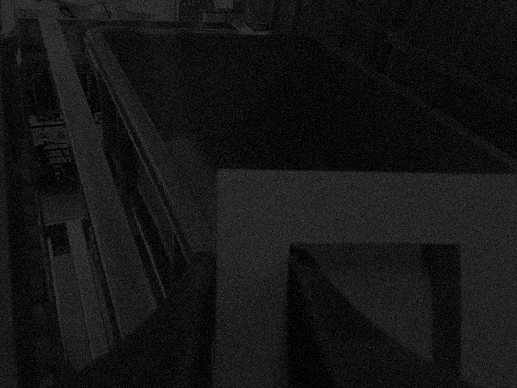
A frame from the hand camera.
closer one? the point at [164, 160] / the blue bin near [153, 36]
point at [164, 160]
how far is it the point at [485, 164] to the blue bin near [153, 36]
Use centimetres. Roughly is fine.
42
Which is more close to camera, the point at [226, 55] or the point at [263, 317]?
point at [263, 317]
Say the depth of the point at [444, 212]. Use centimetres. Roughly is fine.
12
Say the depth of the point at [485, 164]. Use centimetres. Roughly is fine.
43
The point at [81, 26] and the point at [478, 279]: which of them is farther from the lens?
point at [81, 26]
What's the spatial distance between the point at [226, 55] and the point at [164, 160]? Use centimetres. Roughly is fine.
32
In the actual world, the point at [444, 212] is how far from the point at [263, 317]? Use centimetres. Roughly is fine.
6
